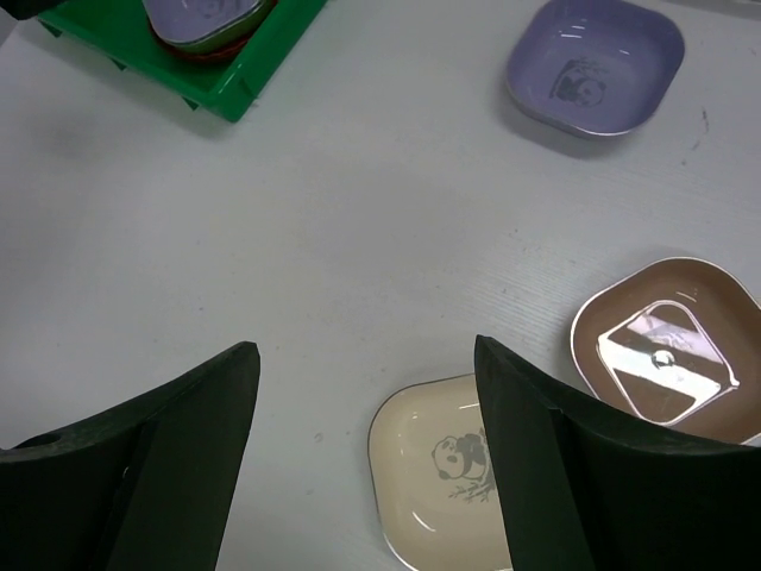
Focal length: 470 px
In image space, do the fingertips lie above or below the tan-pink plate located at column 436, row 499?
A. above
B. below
A
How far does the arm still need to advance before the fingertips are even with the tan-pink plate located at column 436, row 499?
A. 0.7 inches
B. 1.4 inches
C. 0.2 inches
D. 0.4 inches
B
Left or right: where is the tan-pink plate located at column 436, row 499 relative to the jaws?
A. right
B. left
A
